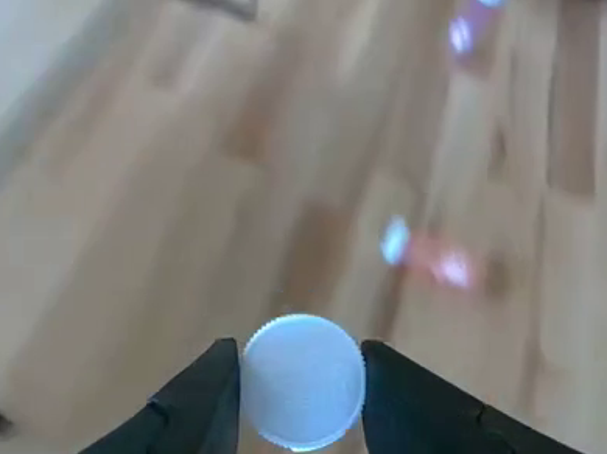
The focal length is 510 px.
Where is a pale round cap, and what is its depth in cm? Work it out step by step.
Position in the image: (301, 358)
Endpoints: (303, 314), (303, 451)
Size in pixels = 451 - 314 = 137 px
True size ≈ 2.6 cm
Distance from the camera = focal length * true size / size in pixels = 510 * 2.6 / 137 = 9.7 cm
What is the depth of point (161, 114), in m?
0.402
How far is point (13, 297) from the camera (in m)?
0.325
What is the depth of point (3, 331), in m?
0.314
